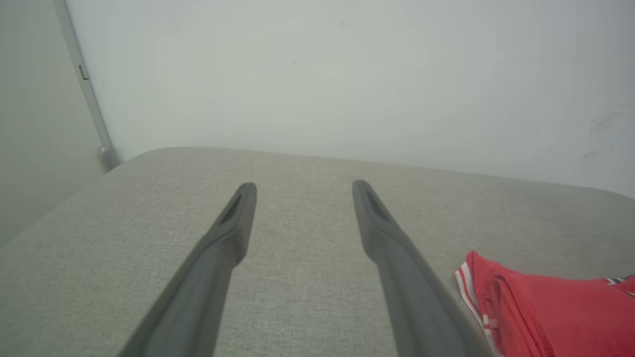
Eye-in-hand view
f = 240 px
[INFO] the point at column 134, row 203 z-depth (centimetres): 33.3
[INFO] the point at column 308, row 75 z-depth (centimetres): 60.6
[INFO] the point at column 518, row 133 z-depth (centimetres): 64.6
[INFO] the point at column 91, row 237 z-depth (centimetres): 27.5
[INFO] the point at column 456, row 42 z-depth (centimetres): 54.9
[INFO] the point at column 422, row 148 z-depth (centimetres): 68.4
